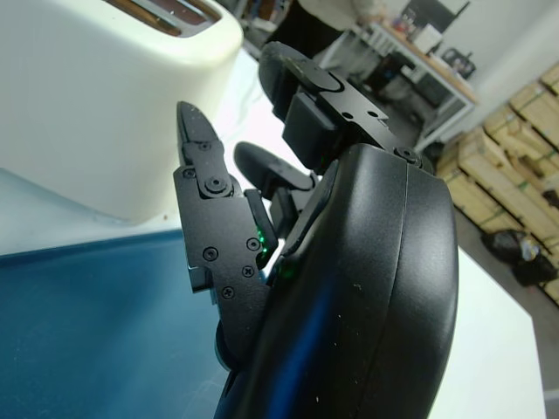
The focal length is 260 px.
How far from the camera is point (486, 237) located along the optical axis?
287.9 centimetres

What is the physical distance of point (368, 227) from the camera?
6.3cm

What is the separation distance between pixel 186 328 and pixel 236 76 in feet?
1.43

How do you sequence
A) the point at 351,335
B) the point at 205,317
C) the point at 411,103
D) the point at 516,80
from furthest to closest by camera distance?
the point at 411,103, the point at 516,80, the point at 205,317, the point at 351,335

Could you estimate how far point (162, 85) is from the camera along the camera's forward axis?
14.1 centimetres

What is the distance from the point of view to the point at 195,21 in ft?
0.58

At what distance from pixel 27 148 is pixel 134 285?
0.12 metres

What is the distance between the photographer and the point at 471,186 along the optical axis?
2.67 metres

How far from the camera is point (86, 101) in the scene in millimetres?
148

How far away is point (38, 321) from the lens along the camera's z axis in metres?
0.17

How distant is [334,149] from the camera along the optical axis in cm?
9.9

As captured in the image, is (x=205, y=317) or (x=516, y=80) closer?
(x=205, y=317)

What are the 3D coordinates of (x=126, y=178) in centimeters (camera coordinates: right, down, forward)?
(-10.4, -2.0, 18.8)

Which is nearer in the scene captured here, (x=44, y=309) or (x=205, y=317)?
(x=44, y=309)

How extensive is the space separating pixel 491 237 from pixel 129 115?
12.029ft

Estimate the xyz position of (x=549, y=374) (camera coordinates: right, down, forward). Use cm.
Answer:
(234.1, 142.3, 208.6)

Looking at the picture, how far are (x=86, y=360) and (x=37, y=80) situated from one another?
17.1 centimetres

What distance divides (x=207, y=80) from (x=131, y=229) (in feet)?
0.49

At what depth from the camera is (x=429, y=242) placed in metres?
0.07

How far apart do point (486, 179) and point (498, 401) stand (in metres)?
2.89

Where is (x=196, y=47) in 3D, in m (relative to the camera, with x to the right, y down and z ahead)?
(-0.041, -0.086, 0.142)

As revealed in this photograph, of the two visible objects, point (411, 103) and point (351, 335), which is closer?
point (351, 335)

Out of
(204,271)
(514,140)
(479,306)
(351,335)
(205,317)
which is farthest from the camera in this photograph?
(514,140)
